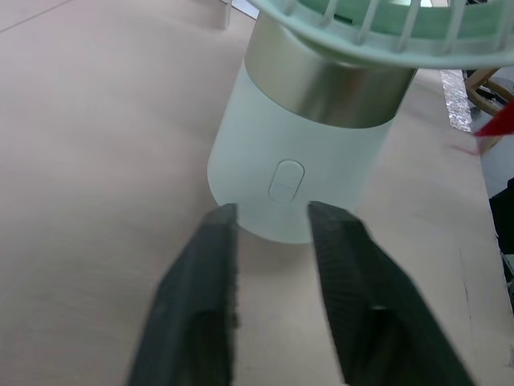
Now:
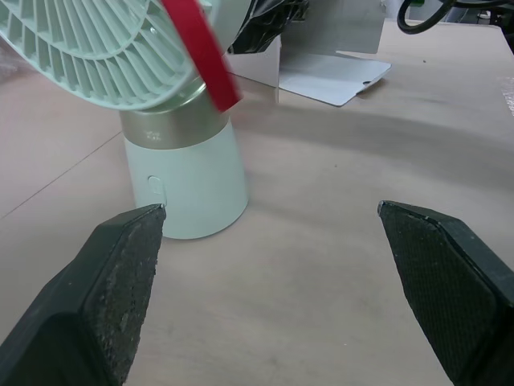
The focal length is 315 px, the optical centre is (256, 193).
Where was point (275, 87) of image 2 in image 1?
[226, 3]
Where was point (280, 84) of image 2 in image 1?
[233, 2]
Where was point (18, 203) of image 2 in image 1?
out of view
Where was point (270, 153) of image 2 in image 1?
[215, 74]
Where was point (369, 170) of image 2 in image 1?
hidden
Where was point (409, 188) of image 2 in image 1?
hidden
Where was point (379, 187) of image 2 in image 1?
hidden
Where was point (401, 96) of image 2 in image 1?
hidden
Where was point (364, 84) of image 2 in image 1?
hidden
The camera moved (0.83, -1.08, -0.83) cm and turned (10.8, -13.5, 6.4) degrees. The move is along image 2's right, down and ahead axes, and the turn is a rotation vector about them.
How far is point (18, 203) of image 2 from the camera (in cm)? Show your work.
Same point in image 1: out of view, so can't triangulate
Depth by eye ≈ 23.5 cm
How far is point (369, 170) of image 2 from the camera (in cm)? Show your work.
Same point in image 1: hidden, so can't triangulate
Depth by eye ≈ 25.6 cm
